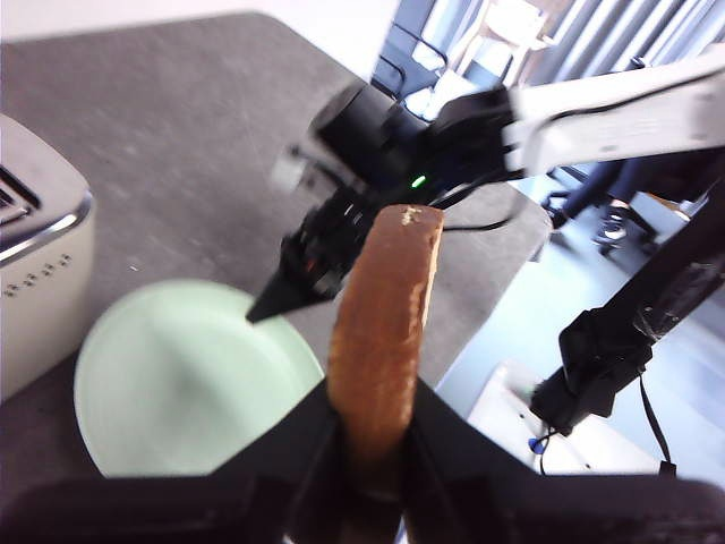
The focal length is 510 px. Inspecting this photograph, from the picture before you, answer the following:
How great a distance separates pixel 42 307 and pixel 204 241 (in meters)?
0.255

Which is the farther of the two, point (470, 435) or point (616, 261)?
point (616, 261)

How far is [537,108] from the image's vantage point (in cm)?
35.8

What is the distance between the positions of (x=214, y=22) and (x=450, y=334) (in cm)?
77.6

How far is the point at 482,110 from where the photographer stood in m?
0.357

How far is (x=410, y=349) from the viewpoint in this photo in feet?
0.301

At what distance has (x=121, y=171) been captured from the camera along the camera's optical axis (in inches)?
25.45

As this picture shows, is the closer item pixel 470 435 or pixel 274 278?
pixel 470 435

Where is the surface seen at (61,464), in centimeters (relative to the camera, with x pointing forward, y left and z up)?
(40.9, 24.5, -15.2)

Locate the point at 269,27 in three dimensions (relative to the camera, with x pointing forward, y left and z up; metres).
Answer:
(1.076, 0.212, 0.511)

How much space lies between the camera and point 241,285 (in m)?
0.595

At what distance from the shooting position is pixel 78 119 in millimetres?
679

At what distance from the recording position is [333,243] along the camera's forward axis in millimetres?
402

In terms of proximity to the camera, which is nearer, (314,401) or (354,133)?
(314,401)

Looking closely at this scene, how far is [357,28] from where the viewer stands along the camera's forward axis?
1536mm

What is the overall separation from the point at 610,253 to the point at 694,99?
7.497ft

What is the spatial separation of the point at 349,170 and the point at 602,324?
12.42 inches
